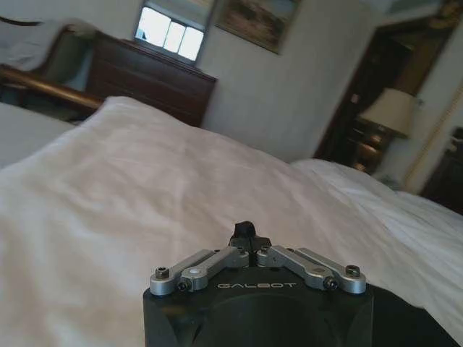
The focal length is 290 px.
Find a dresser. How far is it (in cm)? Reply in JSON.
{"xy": [127, 69], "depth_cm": 262.3}
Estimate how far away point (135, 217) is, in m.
0.445
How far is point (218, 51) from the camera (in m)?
3.147
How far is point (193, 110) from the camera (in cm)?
286.0
